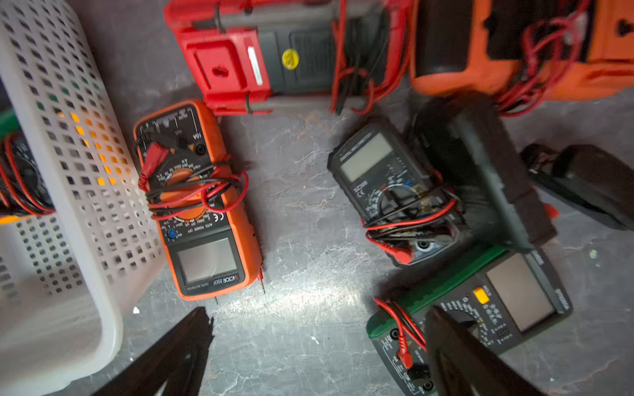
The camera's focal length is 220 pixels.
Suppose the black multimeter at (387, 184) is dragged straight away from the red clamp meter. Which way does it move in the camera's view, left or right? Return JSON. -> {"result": "right"}
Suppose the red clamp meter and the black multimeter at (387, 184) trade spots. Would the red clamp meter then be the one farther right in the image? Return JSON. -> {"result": "yes"}
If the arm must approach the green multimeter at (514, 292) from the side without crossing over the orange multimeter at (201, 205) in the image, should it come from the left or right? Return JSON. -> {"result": "right"}
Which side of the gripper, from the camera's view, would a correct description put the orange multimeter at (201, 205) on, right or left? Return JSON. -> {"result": "left"}
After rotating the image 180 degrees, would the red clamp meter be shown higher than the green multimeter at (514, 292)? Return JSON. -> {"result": "no"}
